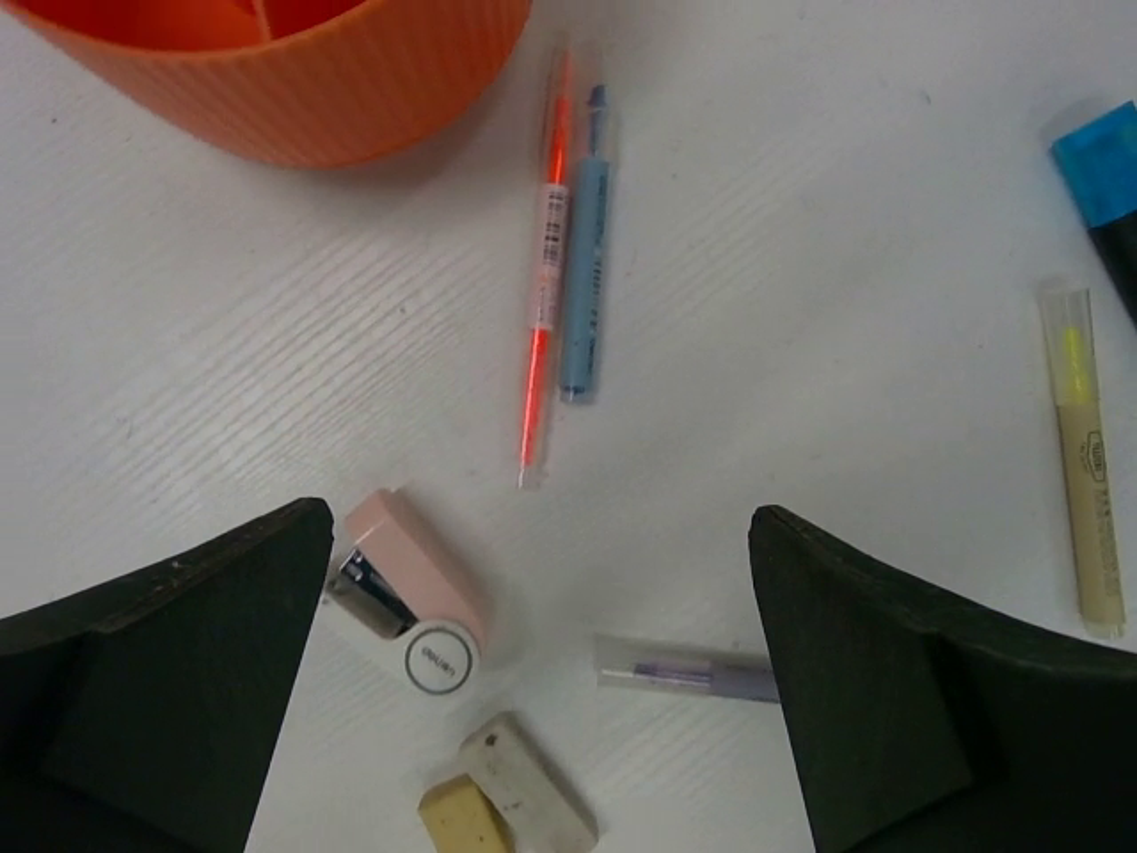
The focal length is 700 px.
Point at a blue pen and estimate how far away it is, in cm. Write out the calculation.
Pixel: (594, 169)
Edges: (574, 403), (599, 84)
Size in the image = √((599 − 574)² + (403 − 84)²) = 320 px
Physical size ≈ 10.7 cm
Depth = focal length × physical size ÷ size in the image = 700 × 10.7 ÷ 320 = 23.4 cm
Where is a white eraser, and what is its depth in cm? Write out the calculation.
Pixel: (516, 777)
Edges: (503, 814), (555, 773)
Size in the image = √((555 − 503)² + (814 − 773)²) = 66 px
Physical size ≈ 2.2 cm
Depth = focal length × physical size ÷ size in the image = 700 × 2.2 ÷ 66 = 23.3 cm
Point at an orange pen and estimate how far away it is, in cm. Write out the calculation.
Pixel: (558, 114)
Edges: (532, 488), (566, 40)
Size in the image = √((566 − 532)² + (488 − 40)²) = 449 px
Physical size ≈ 15.4 cm
Depth = focal length × physical size ÷ size in the image = 700 × 15.4 ÷ 449 = 24.0 cm
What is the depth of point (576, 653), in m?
0.241
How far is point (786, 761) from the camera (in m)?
0.241
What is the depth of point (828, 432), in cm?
23.8
